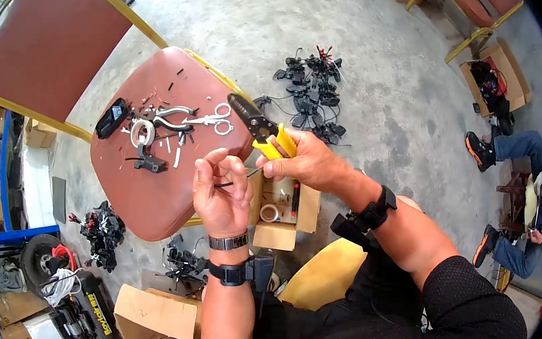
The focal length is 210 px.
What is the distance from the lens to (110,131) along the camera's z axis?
1.262 feet

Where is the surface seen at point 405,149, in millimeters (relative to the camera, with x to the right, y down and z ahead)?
(602, -90, 780)

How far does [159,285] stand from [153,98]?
927 mm

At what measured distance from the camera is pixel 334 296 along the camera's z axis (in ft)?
1.504

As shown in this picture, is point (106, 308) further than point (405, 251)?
Yes

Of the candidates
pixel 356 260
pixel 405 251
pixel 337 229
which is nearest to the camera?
pixel 405 251

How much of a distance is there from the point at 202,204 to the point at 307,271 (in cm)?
42.4

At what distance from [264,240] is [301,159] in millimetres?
458

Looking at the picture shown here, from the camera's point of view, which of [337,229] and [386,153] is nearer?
[337,229]

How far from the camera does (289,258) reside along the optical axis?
0.782 m

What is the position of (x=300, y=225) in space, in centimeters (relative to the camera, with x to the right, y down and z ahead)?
(10.3, 19.0, 68.6)

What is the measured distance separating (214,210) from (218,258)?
0.082 metres

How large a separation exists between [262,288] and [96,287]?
3.947ft

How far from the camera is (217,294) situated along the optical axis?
276mm

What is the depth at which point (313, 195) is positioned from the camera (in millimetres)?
659

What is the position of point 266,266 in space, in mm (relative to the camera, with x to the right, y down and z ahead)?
(-5, 147, 292)

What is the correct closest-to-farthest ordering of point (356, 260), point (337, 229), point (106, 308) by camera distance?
point (337, 229) → point (356, 260) → point (106, 308)

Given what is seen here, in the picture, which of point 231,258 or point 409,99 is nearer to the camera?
point 231,258

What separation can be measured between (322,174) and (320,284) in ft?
1.219

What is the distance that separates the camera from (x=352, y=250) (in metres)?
0.516

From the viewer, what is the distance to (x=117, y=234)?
796 millimetres

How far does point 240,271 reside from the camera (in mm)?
284

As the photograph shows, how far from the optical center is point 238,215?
0.296 m
